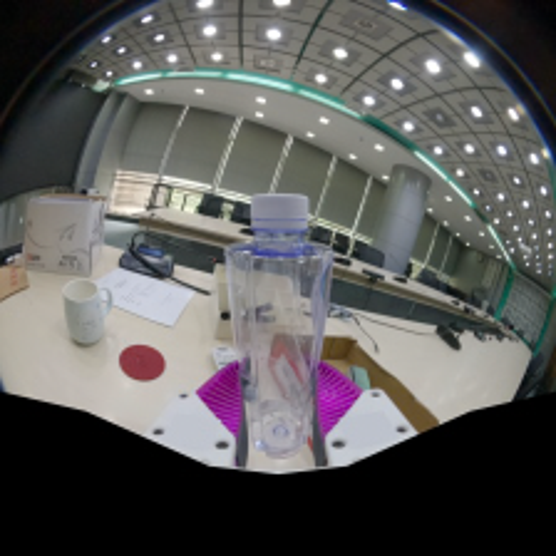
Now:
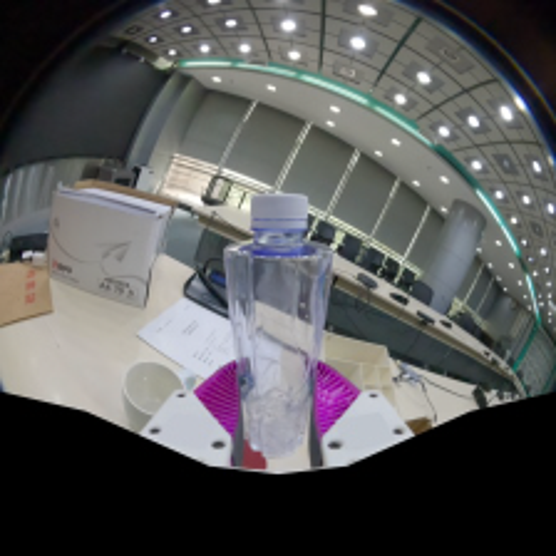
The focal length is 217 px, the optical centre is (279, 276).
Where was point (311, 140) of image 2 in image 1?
[244, 134]
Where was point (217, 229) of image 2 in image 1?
[157, 228]
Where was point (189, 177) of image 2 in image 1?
[133, 191]
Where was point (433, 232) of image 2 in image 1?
[376, 200]
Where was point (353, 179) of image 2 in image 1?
[289, 164]
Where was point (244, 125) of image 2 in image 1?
[178, 131]
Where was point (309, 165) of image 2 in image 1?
[244, 158]
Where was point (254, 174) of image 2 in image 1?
[192, 177]
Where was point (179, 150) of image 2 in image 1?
[121, 166]
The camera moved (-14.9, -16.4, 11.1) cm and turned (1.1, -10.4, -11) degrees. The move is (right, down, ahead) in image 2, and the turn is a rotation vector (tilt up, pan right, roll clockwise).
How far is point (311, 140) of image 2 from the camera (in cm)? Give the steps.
Same point in image 1: (244, 134)
Lens distortion: too large to triangulate
Depth by eye ≈ 429.7 cm
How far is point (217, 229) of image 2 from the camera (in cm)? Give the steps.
Same point in image 1: (157, 228)
Lens distortion: too large to triangulate
Depth by eye ≈ 167.2 cm
